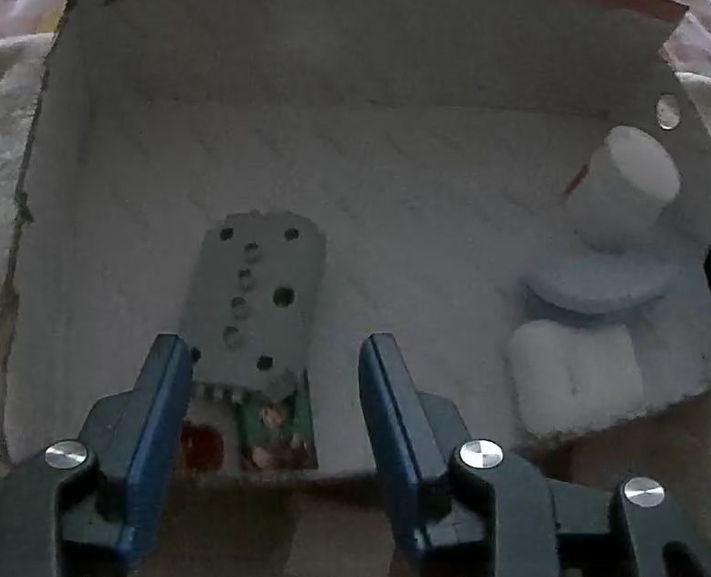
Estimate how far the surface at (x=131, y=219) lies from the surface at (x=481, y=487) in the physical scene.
16.2 centimetres

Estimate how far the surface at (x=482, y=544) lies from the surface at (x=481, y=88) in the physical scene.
22.7 centimetres

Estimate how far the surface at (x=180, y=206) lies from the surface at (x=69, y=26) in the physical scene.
8.0 centimetres

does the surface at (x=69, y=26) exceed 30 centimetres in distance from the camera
no

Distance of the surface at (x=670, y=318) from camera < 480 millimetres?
yes

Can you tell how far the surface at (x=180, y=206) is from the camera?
20.0 centimetres

